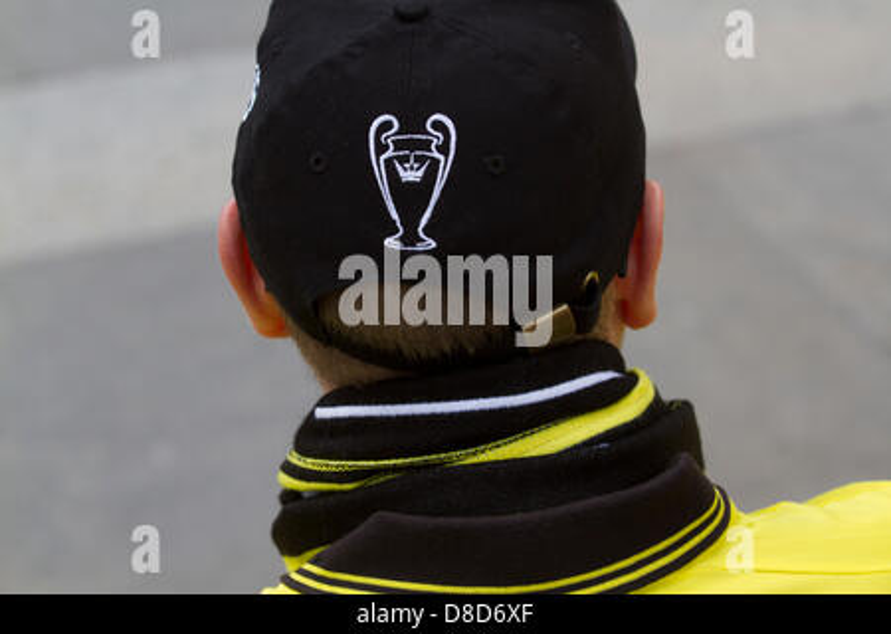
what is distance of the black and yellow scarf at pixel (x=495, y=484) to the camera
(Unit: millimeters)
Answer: 718 mm
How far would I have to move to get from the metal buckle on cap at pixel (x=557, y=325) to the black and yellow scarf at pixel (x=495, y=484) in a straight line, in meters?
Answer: 0.079 m
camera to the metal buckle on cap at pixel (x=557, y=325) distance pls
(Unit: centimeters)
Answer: 75.0 cm
